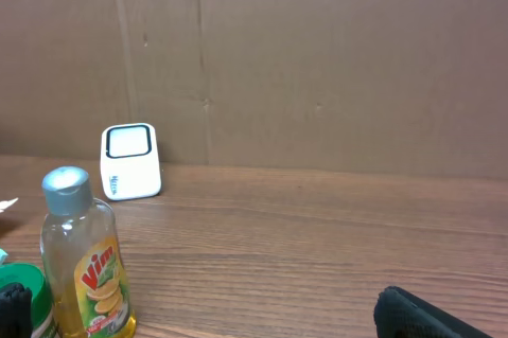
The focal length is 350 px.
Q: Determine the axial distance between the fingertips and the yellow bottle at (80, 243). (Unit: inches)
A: about 5.1 in
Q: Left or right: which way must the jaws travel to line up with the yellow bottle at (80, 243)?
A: left
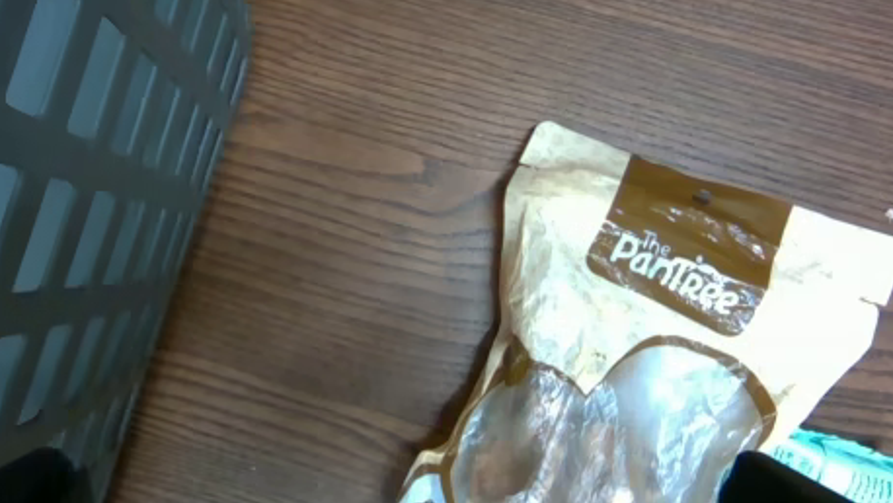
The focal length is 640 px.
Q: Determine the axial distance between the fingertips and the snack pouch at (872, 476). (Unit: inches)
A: about 5.0 in
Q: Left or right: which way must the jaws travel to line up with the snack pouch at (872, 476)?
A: right
